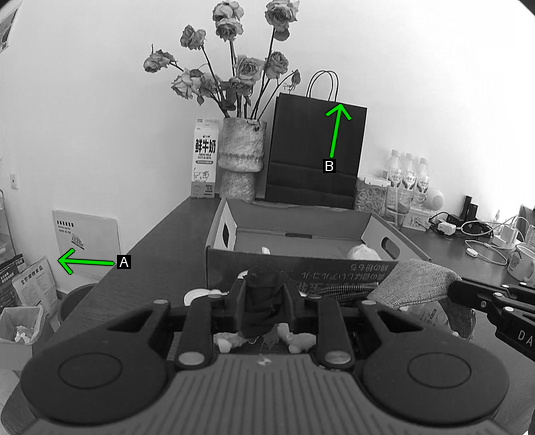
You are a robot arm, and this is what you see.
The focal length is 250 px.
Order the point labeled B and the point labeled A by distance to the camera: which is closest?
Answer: The point labeled B
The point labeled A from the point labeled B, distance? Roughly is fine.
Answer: 1434 millimeters
